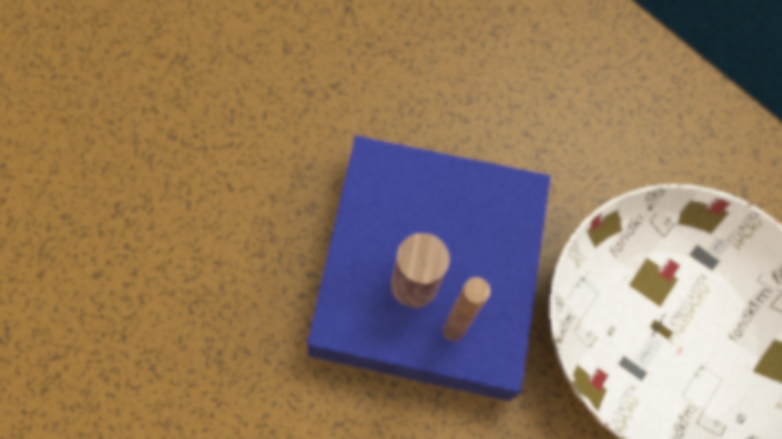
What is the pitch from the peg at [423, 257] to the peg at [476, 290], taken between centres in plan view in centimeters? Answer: 2.3
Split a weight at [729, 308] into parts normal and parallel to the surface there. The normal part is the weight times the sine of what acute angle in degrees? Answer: 90
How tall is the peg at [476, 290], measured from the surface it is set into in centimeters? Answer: 6.0
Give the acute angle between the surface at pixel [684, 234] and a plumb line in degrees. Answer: 49
